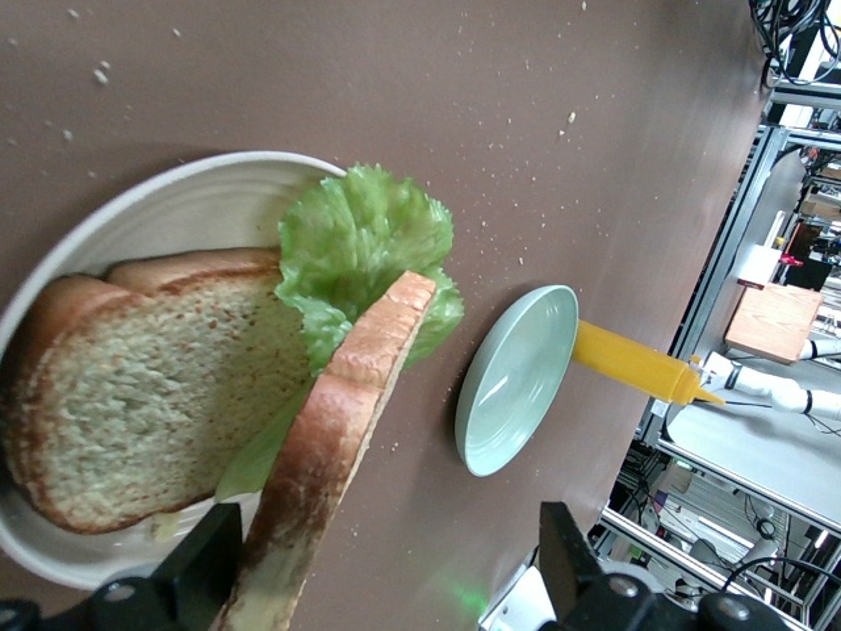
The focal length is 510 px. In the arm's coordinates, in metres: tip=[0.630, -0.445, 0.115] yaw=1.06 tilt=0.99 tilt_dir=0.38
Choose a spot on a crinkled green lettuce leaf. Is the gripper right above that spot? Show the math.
Crinkled green lettuce leaf: pixel (360, 229)
Spot straight below the gripper: (219, 380)
Gap right in the image: about 0.075 m
Gap up in the image: about 0.046 m
Image right, in the arm's axes = (cos(yaw), sin(yaw)) = (cos(1.06), sin(1.06)) = (0.489, 0.872)
Image up, in the arm's axes = (-sin(yaw), cos(yaw)) = (-0.872, 0.489)
Move = gap right * image right + gap up * image up = 0.075 * (0.489, 0.872) + 0.046 * (-0.872, 0.489) = (-0.003, 0.088) m
New position = tip + move = (0.630, -0.445) + (-0.003, 0.088) = (0.627, -0.357) m
Distance to move = sqrt((-0.003)^2 + 0.088^2) = 0.088 m
Lined up (within 0.02 m)? 0.088 >= 0.02, so no
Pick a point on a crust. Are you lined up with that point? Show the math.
Crust: pixel (325, 446)
Spot straight below the gripper: (219, 380)
Gap right in the image: about -0.015 m (measured in the arm's xy plane; from this camera angle, the point appears right of the landing spot)
Gap up in the image: about 0.041 m (measured in the arm's xy plane; from this camera angle, the point appears below the landing spot)
Image right, in the arm's axes = (cos(yaw), sin(yaw)) = (cos(1.06), sin(1.06)) = (0.489, 0.872)
Image up, in the arm's axes = (-sin(yaw), cos(yaw)) = (-0.872, 0.489)
Move = gap right * image right + gap up * image up = -0.015 * (0.489, 0.872) + 0.041 * (-0.872, 0.489) = (-0.043, 0.007) m
New position = tip + move = (0.630, -0.445) + (-0.043, 0.007) = (0.587, -0.438) m
Distance to move = sqrt((-0.043)^2 + 0.007^2) = 0.044 m
Lined up (within 0.02 m)? 0.044 >= 0.02, so no
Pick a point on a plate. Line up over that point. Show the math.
Plate: pixel (518, 367)
Spot straight below the gripper: (219, 380)
Gap right in the image: about 0.296 m
Gap up in the image: about -0.205 m (measured in the arm's xy plane; from this camera angle, the point appears above the landing spot)
Image right, in the arm's axes = (cos(yaw), sin(yaw)) = (cos(1.06), sin(1.06)) = (0.489, 0.872)
Image up, in the arm's axes = (-sin(yaw), cos(yaw)) = (-0.872, 0.489)
Move = gap right * image right + gap up * image up = 0.296 * (0.489, 0.872) + (-0.205) * (-0.872, 0.489) = (0.324, 0.158) m
New position = tip + move = (0.630, -0.445) + (0.324, 0.158) = (0.954, -0.287) m
Distance to move = sqrt(0.324^2 + 0.158^2) = 0.360 m
Lined up before the move (within 0.02 m)? 0.360 >= 0.02, so no
